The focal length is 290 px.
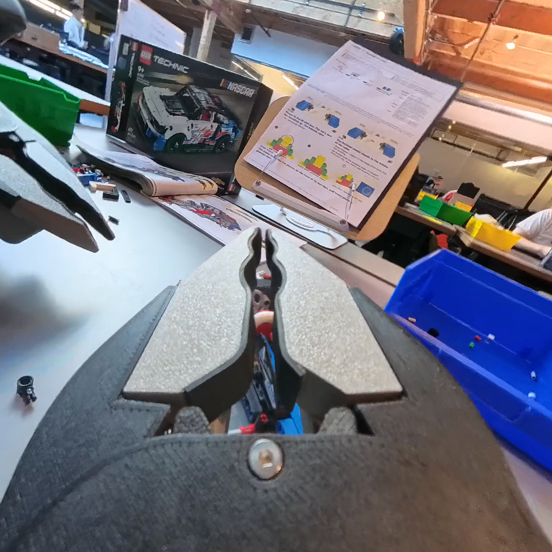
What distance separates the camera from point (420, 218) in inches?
64.37

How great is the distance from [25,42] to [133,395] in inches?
150.06

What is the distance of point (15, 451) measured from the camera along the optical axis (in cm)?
14.4

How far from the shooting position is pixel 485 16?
396.7 centimetres

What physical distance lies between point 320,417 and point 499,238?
207.4cm

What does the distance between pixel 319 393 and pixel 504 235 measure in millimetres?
2072

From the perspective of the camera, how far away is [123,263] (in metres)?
0.309

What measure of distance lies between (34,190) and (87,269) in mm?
90

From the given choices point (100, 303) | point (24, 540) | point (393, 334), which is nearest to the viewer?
point (24, 540)

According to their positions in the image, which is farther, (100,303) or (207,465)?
(100,303)

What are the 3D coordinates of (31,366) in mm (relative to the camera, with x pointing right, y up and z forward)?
(-155, -56, 181)

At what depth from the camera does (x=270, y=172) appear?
0.604 meters

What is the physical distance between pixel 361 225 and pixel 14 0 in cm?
52.8

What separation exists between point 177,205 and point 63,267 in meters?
0.268

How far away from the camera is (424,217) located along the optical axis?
5.359ft

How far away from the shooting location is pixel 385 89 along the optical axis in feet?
2.088

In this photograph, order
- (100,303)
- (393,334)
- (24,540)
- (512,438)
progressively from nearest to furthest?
(24,540) < (393,334) < (100,303) < (512,438)

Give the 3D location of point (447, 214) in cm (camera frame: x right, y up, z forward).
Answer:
(114.8, 42.5, 197.6)

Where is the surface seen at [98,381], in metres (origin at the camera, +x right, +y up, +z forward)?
(-0.041, -0.024, 0.066)

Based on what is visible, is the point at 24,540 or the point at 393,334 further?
the point at 393,334

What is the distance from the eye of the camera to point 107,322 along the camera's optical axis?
23.4 centimetres

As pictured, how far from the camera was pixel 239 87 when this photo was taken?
0.633 m

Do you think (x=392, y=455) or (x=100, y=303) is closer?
(x=392, y=455)
